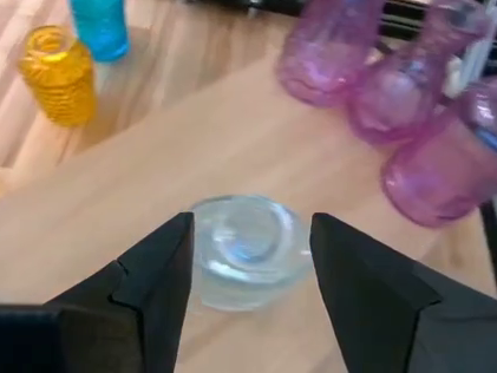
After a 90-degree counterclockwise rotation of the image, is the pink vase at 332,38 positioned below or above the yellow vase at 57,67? above
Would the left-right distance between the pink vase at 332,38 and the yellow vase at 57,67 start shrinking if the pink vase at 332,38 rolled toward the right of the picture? no
